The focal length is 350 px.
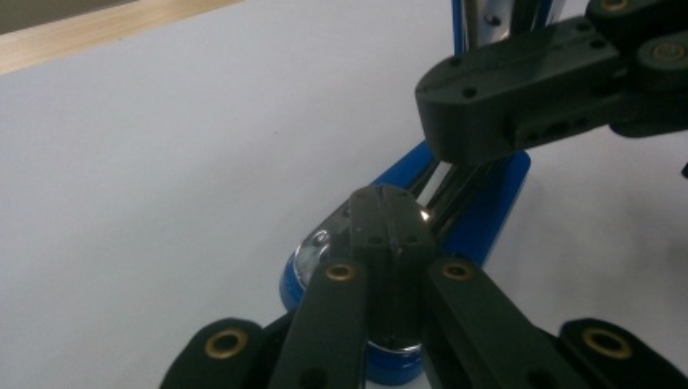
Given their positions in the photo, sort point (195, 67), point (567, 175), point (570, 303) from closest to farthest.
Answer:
point (570, 303) < point (567, 175) < point (195, 67)

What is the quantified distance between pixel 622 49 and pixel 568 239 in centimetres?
9.8

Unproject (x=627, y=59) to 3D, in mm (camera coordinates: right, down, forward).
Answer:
(57, -28, 71)

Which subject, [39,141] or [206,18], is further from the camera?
[206,18]

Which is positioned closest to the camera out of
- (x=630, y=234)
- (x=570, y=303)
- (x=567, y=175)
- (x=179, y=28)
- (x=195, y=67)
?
(x=570, y=303)

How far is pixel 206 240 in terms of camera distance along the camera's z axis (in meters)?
0.137

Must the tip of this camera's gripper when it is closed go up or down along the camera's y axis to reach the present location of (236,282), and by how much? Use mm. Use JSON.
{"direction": "down", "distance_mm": 24}

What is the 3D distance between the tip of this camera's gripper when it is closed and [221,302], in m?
0.060

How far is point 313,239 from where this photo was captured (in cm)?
11.2

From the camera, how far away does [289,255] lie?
137mm

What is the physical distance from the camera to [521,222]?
160 millimetres

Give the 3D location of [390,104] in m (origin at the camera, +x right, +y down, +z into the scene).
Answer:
(0.028, -0.054, 0.212)

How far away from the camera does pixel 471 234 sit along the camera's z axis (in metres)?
0.136

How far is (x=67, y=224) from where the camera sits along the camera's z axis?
135 mm

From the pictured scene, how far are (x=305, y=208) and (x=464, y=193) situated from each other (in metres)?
0.066

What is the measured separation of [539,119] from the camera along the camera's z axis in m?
0.076

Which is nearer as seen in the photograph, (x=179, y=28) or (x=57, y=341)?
(x=57, y=341)

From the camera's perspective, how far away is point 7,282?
119 millimetres

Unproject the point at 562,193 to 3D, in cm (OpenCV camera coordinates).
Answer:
(10.9, -0.1, 17.5)

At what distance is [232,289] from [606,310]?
0.141 metres

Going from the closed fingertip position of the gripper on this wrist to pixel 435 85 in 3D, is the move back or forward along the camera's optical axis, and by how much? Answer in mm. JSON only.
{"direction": "back", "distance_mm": 32}

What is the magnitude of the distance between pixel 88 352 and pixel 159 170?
7.9 centimetres

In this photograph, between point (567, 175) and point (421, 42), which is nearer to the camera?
point (567, 175)

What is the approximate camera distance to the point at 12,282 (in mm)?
119

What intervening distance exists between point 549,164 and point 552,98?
0.132m

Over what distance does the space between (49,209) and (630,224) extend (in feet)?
0.835

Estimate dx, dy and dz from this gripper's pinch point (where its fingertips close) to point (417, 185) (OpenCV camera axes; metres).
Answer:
(0.017, -0.011, 0.013)
